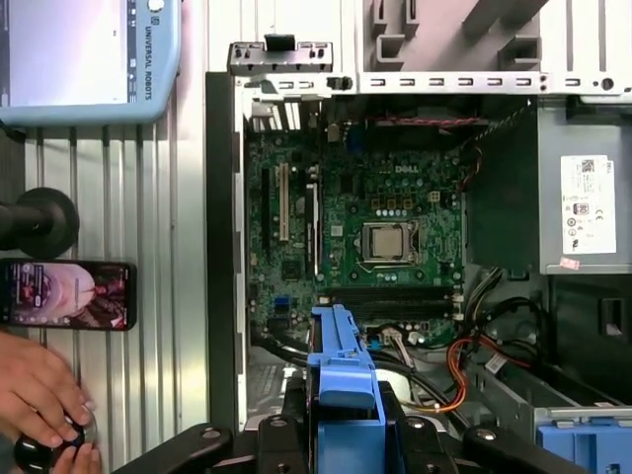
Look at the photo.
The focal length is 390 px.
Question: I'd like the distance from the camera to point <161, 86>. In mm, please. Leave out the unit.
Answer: 416

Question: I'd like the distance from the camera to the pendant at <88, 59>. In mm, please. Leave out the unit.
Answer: 426

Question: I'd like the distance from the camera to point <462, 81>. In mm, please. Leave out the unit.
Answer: 289

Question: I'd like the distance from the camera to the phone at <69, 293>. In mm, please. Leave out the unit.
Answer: 446

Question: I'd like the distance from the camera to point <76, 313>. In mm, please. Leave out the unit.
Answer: 447

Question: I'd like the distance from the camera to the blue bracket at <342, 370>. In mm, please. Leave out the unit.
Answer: 127

